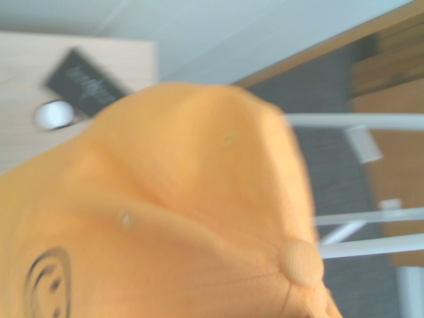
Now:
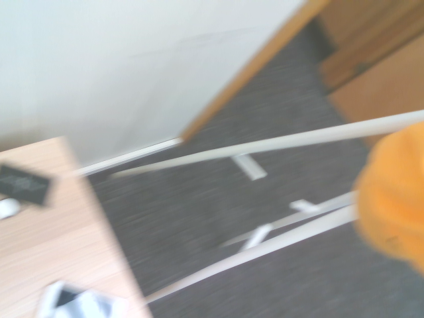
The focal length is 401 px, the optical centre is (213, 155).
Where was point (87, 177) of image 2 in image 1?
hidden
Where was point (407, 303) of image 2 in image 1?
out of view
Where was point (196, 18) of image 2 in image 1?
out of view
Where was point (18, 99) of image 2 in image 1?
out of view
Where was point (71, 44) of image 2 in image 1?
out of view
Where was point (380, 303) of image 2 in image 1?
out of view
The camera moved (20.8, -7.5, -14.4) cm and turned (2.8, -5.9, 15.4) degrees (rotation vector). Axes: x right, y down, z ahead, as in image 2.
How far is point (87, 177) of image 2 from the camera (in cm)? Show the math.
In image 1: hidden, so can't triangulate
Depth by eye ≈ 151.5 cm
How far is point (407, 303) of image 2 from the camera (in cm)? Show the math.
In image 1: out of view, so can't triangulate
Depth by eye ≈ 199.1 cm
